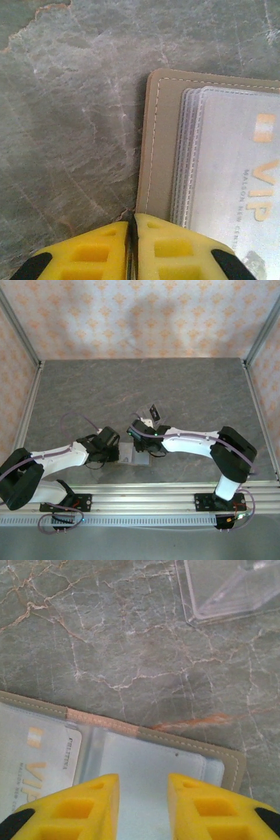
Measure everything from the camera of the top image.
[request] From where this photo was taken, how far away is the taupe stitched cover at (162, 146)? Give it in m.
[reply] 0.089m
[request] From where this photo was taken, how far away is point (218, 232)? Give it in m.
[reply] 0.094m
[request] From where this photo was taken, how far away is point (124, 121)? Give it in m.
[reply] 0.087m
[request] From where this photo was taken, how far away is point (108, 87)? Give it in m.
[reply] 0.084m
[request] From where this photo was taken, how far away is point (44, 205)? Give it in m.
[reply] 0.083m
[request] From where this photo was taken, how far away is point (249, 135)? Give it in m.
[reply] 0.089m
